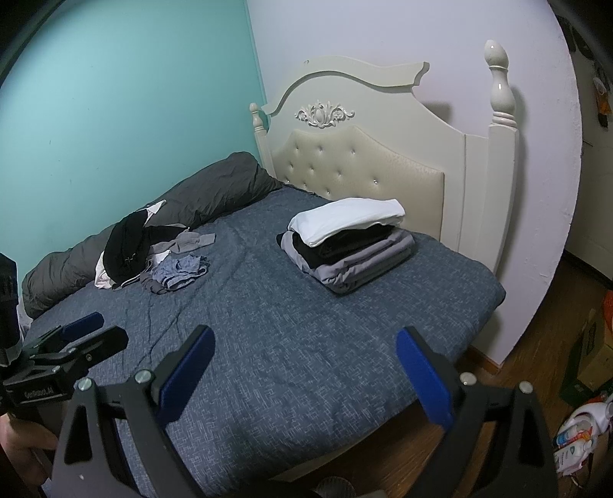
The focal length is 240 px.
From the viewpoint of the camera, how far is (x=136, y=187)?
113.0 centimetres

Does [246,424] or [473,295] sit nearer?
[246,424]

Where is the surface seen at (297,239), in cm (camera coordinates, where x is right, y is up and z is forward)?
(-2.6, 6.8, 70.4)

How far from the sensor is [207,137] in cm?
125.7

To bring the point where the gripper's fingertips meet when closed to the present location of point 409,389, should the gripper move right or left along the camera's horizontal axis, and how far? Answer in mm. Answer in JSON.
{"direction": "right", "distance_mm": 184}

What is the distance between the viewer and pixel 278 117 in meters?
1.10

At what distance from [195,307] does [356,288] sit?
1.553 ft

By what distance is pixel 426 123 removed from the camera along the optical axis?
501 mm

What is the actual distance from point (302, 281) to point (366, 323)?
0.750 feet

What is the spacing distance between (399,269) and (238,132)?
1.36 meters

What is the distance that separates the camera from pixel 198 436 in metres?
0.32

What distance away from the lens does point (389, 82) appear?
501mm

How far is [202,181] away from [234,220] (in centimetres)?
31.8

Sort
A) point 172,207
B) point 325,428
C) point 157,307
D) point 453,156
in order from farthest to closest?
point 172,207, point 157,307, point 453,156, point 325,428

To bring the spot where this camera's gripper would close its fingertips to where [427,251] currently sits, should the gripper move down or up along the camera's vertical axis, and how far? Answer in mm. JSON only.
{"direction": "up", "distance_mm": 66}

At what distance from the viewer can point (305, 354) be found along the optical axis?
0.46 m

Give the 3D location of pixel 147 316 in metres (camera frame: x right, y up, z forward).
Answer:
(-0.526, -0.181, 0.643)

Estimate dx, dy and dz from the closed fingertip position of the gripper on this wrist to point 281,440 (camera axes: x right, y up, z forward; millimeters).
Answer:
(-42, -262, 183)

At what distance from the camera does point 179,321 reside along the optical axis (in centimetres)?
61.7

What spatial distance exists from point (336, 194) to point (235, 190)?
546 mm

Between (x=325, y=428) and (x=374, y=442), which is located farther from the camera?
(x=374, y=442)

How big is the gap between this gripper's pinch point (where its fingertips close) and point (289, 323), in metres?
0.42

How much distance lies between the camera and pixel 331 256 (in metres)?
0.52

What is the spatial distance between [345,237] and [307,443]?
1.415ft

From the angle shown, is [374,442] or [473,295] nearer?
[473,295]

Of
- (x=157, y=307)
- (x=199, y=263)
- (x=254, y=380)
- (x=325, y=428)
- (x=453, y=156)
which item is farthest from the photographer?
(x=199, y=263)

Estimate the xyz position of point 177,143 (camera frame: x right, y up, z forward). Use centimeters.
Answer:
(-79.5, 73.2, 117.1)
